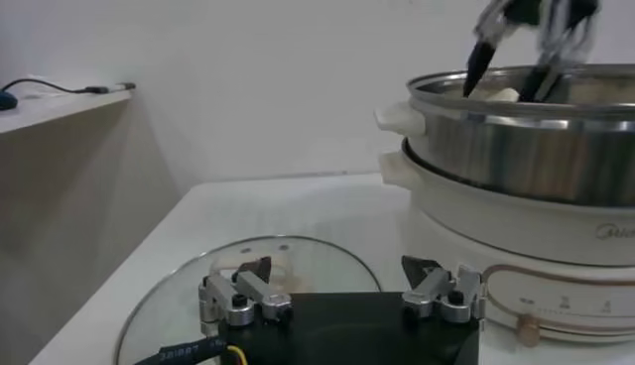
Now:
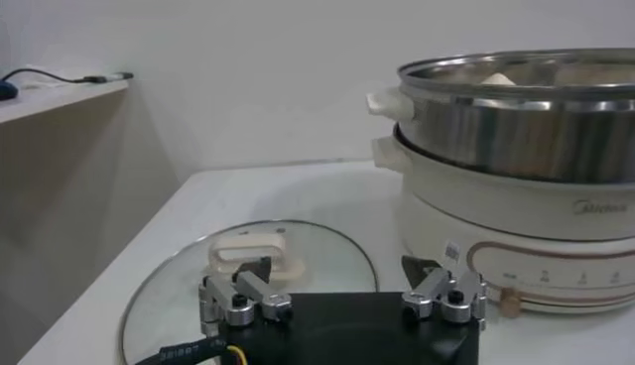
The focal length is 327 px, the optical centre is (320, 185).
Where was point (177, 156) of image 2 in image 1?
[178, 167]
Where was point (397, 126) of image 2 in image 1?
[406, 141]
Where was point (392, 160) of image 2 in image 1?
[401, 176]
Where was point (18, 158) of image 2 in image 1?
[16, 168]
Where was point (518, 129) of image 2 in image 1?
[538, 148]
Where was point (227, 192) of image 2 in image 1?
[229, 206]
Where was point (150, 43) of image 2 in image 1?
[153, 53]
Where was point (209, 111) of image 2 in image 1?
[212, 122]
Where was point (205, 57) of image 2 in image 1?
[209, 68]
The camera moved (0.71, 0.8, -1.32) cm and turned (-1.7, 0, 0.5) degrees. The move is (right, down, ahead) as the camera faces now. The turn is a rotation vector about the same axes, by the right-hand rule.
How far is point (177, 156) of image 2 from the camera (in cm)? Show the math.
Same point in image 1: (178, 167)
Lens distortion: small
Corrected for the turn = (178, 167) rotated by (1.7, 0, -0.5) degrees = (178, 158)
Shift in y = 158 - 156 = 2 px, too small to triangulate
Estimated depth ≈ 72.2 cm
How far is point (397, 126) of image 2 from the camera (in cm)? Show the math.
Same point in image 1: (406, 141)
Lens distortion: small
Corrected for the turn = (406, 141) rotated by (1.7, 0, -0.5) degrees = (406, 130)
Shift in x = 406 - 397 = 9 px, too small to triangulate
Estimated depth ≈ 39.9 cm
